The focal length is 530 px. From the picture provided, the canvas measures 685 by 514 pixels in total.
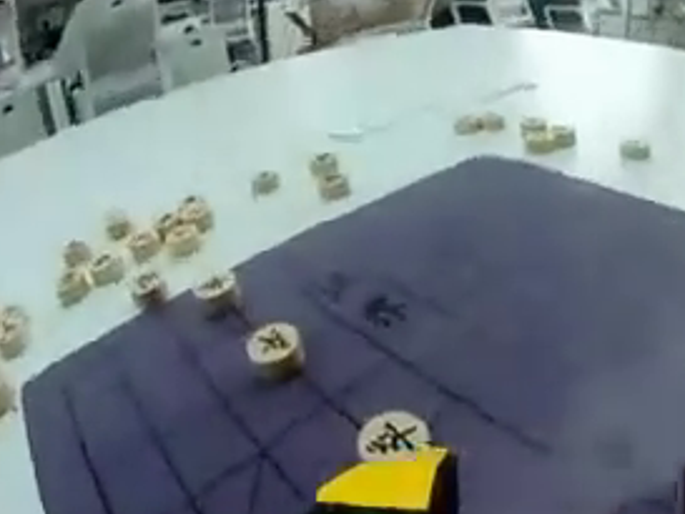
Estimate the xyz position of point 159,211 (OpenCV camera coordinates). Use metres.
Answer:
(-0.164, -0.035, 0.444)

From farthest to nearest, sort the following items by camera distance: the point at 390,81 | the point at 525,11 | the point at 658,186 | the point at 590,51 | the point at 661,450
the point at 525,11, the point at 590,51, the point at 390,81, the point at 658,186, the point at 661,450

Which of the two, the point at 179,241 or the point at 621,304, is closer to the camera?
the point at 621,304

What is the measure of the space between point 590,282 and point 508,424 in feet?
0.349

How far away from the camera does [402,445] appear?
180mm

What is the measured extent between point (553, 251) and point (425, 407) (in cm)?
13.3

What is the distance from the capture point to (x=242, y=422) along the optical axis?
8.71 inches

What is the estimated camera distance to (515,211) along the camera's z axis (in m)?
0.334

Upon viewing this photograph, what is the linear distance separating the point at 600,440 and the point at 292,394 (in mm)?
130

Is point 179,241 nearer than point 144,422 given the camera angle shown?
No

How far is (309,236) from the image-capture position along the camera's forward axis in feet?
1.154

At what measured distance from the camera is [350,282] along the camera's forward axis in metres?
0.297

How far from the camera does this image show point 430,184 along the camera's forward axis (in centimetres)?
39.5

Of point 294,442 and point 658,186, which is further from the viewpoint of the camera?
point 658,186

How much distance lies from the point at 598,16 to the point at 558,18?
2.408ft

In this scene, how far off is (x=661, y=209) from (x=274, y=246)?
0.259 meters

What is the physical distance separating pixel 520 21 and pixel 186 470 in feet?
12.694

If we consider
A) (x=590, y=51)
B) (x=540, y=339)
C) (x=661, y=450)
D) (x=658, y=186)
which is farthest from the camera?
(x=590, y=51)

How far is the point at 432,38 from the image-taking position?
1066mm

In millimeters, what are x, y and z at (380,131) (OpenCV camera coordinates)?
(35, -126, 529)

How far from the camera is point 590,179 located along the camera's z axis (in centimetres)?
36.1

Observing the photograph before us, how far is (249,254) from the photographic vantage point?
13.69 inches

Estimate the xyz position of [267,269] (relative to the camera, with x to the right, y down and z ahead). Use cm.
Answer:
(-4.7, 0.8, 32.6)
